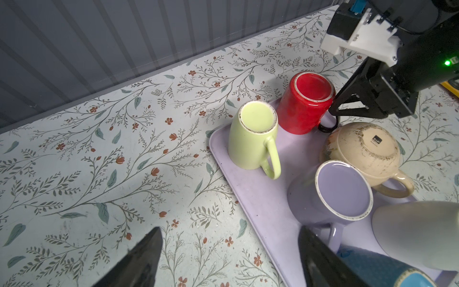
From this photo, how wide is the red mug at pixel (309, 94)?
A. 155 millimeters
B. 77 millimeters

B

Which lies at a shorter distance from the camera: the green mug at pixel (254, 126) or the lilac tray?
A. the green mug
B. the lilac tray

A

